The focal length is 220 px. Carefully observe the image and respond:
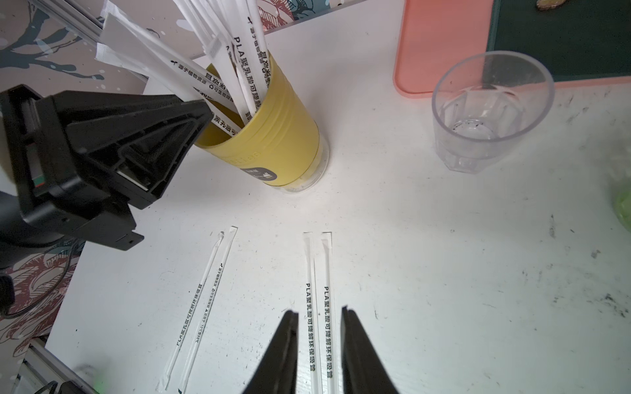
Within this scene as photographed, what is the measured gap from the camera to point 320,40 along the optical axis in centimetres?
41.7

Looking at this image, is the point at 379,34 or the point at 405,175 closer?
the point at 405,175

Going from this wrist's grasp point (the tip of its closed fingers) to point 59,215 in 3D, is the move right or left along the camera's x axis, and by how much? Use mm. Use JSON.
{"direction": "left", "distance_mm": 132}

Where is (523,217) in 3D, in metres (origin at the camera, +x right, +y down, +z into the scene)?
(0.211, 0.022, 0.225)

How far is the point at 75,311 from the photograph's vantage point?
493 millimetres

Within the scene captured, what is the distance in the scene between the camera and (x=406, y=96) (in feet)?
1.021

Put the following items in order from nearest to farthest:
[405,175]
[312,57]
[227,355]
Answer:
[405,175] < [227,355] < [312,57]

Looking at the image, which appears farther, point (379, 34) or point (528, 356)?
point (379, 34)

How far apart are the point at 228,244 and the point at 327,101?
27.6 centimetres

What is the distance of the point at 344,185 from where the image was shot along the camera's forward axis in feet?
1.032

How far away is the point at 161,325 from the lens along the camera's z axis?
37.9cm

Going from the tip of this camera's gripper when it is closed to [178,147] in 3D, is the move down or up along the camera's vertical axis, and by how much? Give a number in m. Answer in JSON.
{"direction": "up", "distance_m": 0.084}

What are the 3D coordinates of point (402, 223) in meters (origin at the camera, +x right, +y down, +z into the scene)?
(0.105, 0.033, 0.270)

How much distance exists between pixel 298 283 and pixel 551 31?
1.370 ft

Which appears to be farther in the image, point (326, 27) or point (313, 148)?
point (326, 27)

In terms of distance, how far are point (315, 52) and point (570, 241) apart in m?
0.428

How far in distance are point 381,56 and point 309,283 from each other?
1.108 ft

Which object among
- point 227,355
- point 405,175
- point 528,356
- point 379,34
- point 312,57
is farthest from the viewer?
point 312,57

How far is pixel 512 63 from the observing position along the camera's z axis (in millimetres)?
192

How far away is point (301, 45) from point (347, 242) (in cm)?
36.8

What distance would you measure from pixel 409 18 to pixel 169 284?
581mm

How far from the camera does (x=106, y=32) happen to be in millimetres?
199

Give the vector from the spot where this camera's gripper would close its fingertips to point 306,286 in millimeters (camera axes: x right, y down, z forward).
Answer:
(-14, 63, 200)

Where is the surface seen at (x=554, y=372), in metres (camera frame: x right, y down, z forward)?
(0.203, 0.142, 0.188)

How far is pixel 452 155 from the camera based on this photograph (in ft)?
0.739

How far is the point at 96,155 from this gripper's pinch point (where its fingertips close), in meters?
0.151

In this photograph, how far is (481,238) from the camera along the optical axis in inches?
9.23
